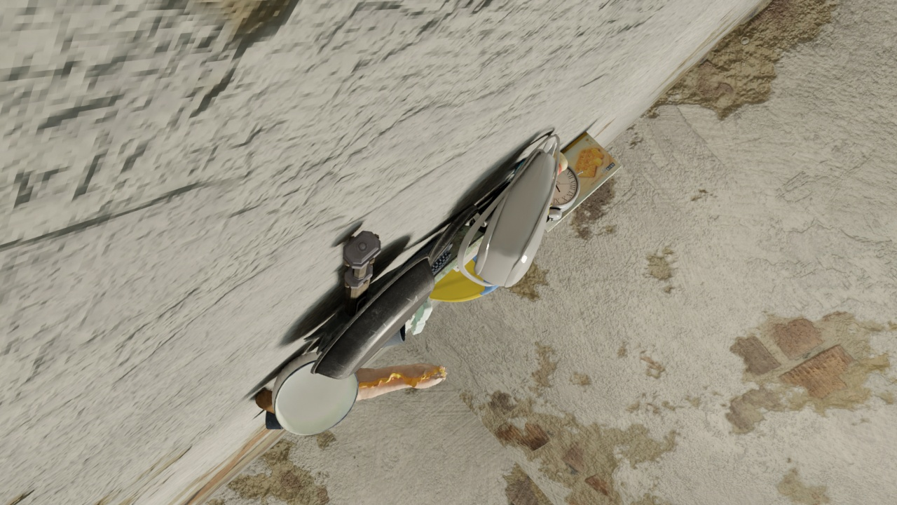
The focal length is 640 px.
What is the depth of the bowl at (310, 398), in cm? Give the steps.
Edge pixels: (272, 392), (358, 392)
True size parallel to the image plane ≈ 11.8 cm
Size in the image = 358 − 272 = 86 px
Depth = focal length × true size / size in the image = 640 × 11.8 / 86 = 87.8 cm
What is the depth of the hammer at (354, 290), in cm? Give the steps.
Edge pixels: (376, 234), (310, 350)
True size parallel to the image plane ≈ 13.3 cm
Size in the image = √((376 − 310)² + (350 − 234)²) = 133 px
Depth = focal length × true size / size in the image = 640 × 13.3 / 133 = 64.0 cm
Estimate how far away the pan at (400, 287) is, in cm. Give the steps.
Edge pixels: (314, 372), (476, 209)
True size parallel to the image plane ≈ 28.6 cm
Size in the image = √((476 − 314)² + (372 − 209)²) = 230 px
Depth = focal length × true size / size in the image = 640 × 28.6 / 230 = 79.6 cm
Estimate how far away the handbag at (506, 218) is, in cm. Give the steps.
Edge pixels: (559, 137), (466, 276)
True size parallel to the image plane ≈ 23.3 cm
Size in the image = √((559 − 466)² + (276 − 137)²) = 167 px
Depth = focal length × true size / size in the image = 640 × 23.3 / 167 = 89.3 cm
